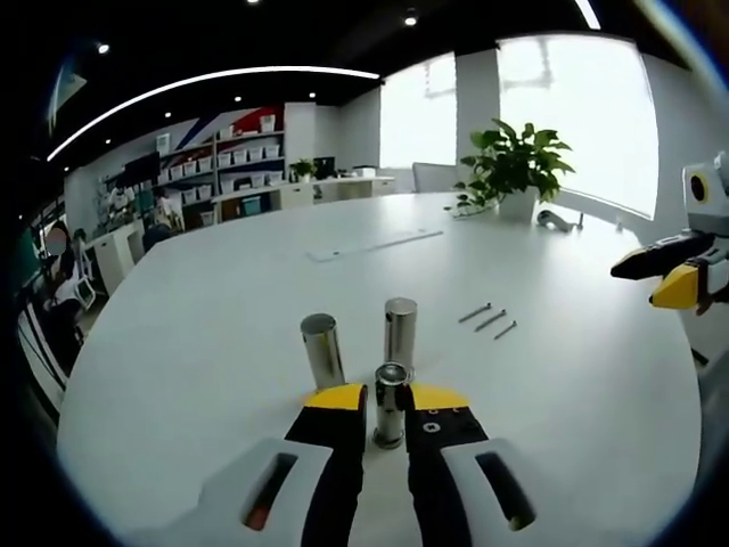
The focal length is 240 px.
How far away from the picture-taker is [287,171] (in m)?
4.31

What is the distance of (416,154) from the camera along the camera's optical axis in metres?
3.36

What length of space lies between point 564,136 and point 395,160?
2.80 metres

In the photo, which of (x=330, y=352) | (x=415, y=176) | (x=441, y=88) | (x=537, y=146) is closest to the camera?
(x=330, y=352)

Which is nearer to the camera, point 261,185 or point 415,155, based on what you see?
point 415,155

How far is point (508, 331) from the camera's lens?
210mm

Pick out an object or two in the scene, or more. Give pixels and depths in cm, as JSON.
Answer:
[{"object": "short metal pin", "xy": [392, 403], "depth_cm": 10.0}]

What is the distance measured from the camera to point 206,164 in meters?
3.34

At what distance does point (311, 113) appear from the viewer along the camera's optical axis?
423.2 cm

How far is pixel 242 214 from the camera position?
3.92m

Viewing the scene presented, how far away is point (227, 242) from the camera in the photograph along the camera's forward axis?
49.9 centimetres

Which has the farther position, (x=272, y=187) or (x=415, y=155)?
(x=415, y=155)

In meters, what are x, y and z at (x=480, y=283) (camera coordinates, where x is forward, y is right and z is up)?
(0.300, 0.132, -0.005)

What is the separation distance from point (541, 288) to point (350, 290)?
0.855ft

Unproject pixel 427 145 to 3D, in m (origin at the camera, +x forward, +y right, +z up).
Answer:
(3.124, 0.700, 1.970)

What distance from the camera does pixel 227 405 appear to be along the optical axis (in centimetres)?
13.2

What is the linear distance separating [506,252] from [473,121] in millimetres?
2712

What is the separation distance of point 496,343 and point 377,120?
472.6cm
